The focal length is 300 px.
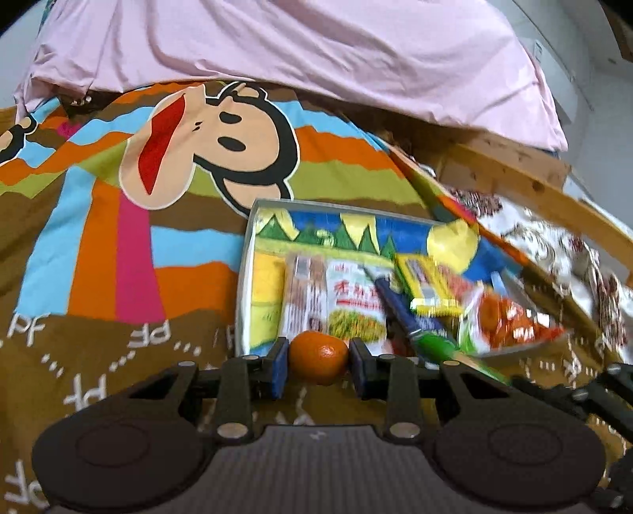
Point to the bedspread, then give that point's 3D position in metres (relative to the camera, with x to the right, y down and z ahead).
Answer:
(98, 256), at (-0.194, -0.015, 0.204)

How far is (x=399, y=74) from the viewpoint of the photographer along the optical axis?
1.801ft

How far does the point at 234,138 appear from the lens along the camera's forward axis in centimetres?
42.5

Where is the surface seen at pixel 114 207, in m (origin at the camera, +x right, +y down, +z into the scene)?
(-0.225, -0.073, 0.258)

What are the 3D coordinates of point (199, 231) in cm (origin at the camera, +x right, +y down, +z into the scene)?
(-13.6, -4.8, 30.9)

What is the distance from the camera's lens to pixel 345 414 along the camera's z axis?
0.631 ft

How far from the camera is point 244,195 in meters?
0.39

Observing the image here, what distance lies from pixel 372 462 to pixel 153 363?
16.2 centimetres

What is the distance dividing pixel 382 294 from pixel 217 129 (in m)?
0.36

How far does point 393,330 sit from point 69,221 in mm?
329

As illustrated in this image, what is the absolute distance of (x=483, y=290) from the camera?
0.28 meters

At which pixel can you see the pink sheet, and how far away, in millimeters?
(316, 48), 511 millimeters

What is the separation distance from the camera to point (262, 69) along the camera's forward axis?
50.6cm

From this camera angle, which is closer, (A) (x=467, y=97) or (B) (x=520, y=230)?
(B) (x=520, y=230)

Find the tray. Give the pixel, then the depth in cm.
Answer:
(241, 292), 24.9 cm

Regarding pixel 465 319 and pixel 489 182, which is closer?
pixel 465 319

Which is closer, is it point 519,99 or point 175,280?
point 175,280

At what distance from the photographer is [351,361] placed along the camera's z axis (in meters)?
0.13

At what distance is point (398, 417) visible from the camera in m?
0.07

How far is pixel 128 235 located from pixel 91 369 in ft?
0.54
